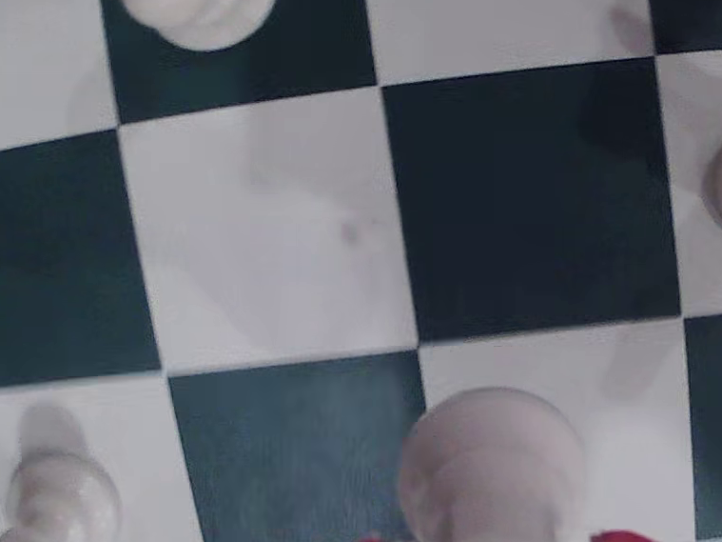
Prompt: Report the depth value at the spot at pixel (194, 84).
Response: 0.160 m

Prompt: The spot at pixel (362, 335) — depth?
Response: 0.167 m

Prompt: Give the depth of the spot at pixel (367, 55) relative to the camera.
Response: 0.157 m

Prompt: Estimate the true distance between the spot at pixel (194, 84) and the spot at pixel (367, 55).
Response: 0.024 m

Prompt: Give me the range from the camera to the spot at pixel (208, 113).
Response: 0.161 m

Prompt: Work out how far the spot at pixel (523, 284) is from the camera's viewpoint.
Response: 0.163 m

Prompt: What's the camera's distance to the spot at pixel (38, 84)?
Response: 0.162 m

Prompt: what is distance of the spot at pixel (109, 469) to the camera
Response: 0.175 m

